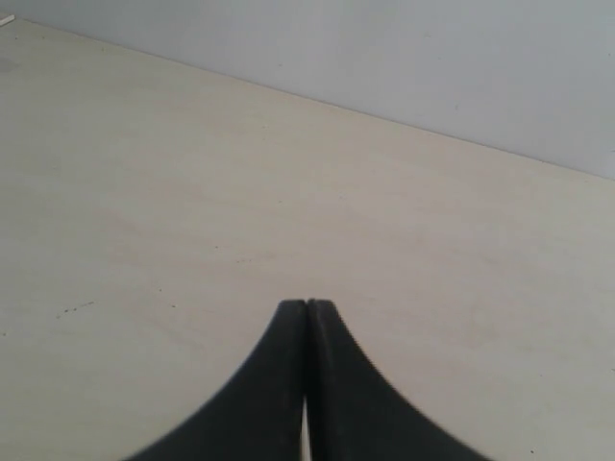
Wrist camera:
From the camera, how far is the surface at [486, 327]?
Approximately 38.4 cm
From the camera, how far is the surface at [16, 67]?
Approximately 52.6 cm
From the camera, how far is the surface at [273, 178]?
Approximately 48.0 cm
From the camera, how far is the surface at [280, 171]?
Approximately 49.3 cm
